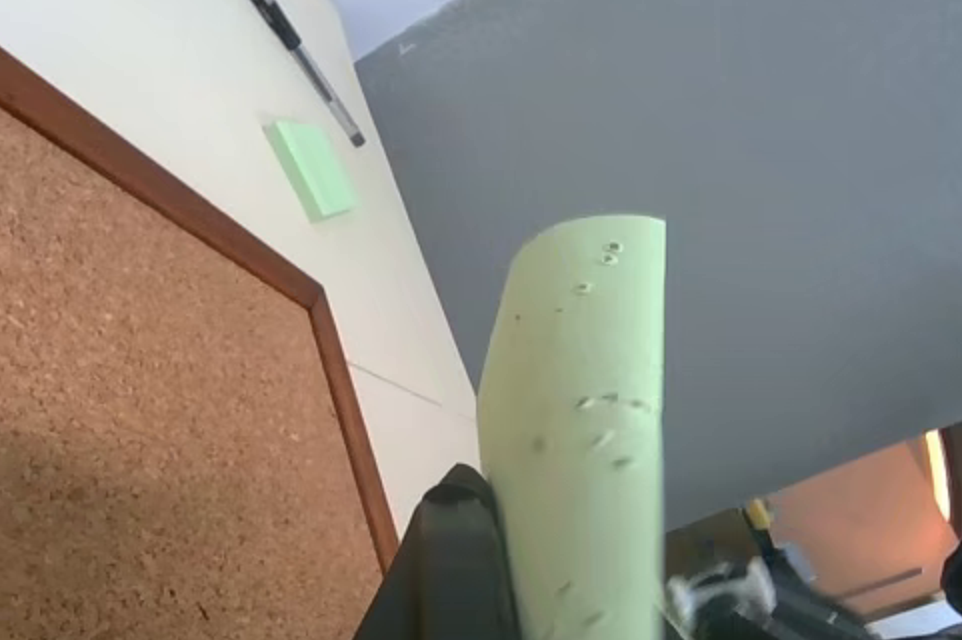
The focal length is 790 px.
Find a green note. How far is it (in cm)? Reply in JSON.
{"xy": [585, 459], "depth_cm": 7.4}
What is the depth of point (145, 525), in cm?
16.7
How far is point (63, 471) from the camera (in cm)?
15.2
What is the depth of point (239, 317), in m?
0.249
